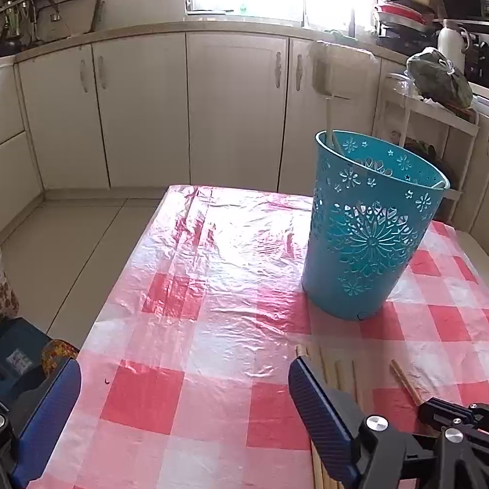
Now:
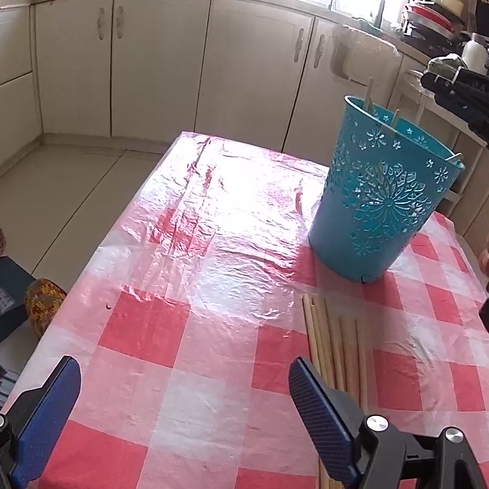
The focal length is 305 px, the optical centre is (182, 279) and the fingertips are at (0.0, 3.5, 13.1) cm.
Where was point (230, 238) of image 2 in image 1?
[221, 296]
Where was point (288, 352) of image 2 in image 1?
[282, 407]
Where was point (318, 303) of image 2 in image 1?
[312, 351]
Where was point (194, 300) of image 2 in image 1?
[188, 367]
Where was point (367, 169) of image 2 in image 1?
[346, 211]
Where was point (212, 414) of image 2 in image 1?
[208, 475]
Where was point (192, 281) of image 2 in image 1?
[185, 348]
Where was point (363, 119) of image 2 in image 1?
[335, 160]
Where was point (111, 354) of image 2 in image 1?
[113, 426]
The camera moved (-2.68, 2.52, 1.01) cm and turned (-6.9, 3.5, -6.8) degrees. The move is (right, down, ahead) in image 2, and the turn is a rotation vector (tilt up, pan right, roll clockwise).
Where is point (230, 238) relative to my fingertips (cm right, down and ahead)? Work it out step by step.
Match in image 1: (221, 296)
Lens distortion: small
With the camera's turn undone = (221, 296) rotated by (6.9, -3.5, 6.8) degrees = (202, 263)
Parallax in x = 202 - 230 = -28 px
Pixels from centre = 202 - 182 = 20 px
Depth = (focal length * move right - pixels from centre * move ahead) / parallax = (305 * (-2.68) - 20 * 1.01) / (-28) = (-817.4 - 20.2) / (-28) = -837.6 / (-28) = 29.9 cm
Right of the camera = (x - centre x) * depth / focal length = (230 - 182) * 29.9 / 305 = 4.7 cm
Down from the camera = (y - centre y) * depth / focal length = (238 - 279) * 29.9 / 305 = -4.0 cm
From the fingertips = (right, down, depth) - fingertips = (4.7, -4.0, 29.9) - (0.0, 3.5, 13.1) = (4.7, -7.5, 16.8) cm
If I closed now, would that point be between the fingertips? no
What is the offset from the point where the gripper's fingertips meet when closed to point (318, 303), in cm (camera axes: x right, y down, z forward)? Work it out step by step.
Match in image 1: (312, 351)
Lens distortion: noticeable, but triangulation still works here
With the camera's turn undone = (312, 351) rotated by (6.9, -3.5, 6.8) degrees = (281, 325)
Parallax in x = 281 - 318 = -37 px
Pixels from centre = 281 - 182 = 99 px
Depth = (focal length * move right - pixels from centre * move ahead) / parallax = (305 * (-2.68) - 99 * 1.01) / (-37) = (-817.4 - 99.99) / (-37) = -917.39 / (-37) = 24.8 cm
Right of the camera: about 11.9 cm
Down from the camera: about 2.1 cm
From the fingertips = (right, down, depth) - fingertips = (11.9, 2.1, 24.8) - (0.0, 3.5, 13.1) = (11.9, -1.4, 11.7) cm
If I closed now, would that point be between the fingertips? no
